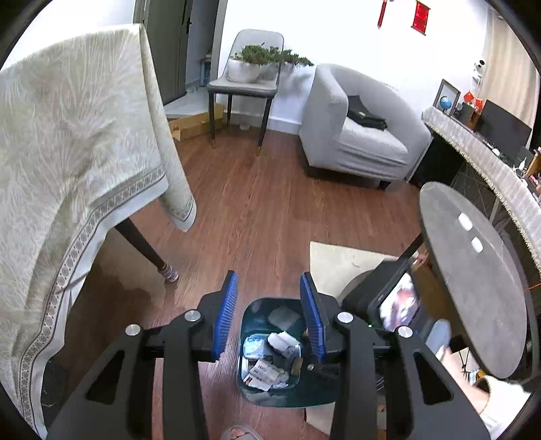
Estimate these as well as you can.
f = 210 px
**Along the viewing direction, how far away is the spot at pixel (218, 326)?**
0.075 metres

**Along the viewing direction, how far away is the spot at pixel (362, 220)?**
1.025 metres

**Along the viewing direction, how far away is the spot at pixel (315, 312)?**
0.086 metres

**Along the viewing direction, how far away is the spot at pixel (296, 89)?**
1.325 metres

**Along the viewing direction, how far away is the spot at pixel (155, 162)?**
0.280 metres

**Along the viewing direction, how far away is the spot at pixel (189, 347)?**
0.061 metres

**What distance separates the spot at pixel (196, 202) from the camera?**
0.925 metres

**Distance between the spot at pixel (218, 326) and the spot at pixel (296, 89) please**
1.656 metres

